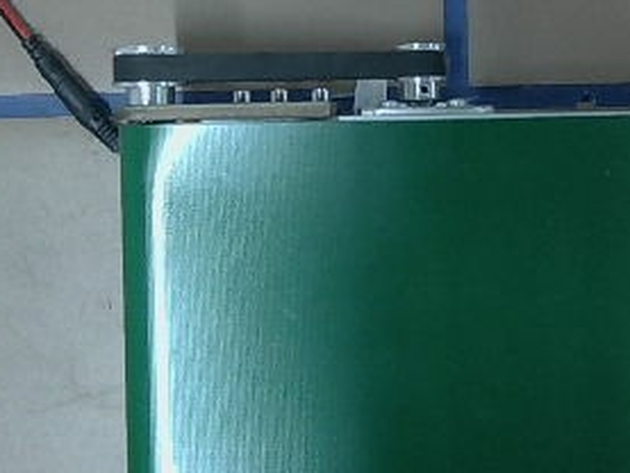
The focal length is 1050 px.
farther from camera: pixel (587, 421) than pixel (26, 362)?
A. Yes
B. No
B
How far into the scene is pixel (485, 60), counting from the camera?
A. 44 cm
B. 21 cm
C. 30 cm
A
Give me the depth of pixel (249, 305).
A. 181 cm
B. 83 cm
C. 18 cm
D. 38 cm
D
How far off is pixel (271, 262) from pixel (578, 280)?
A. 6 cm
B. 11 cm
B
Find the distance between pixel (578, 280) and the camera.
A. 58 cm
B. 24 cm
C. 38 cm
C
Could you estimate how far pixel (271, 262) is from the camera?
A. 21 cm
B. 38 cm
B
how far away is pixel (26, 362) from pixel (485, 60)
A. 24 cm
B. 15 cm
A
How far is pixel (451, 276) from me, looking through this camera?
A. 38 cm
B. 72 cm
A
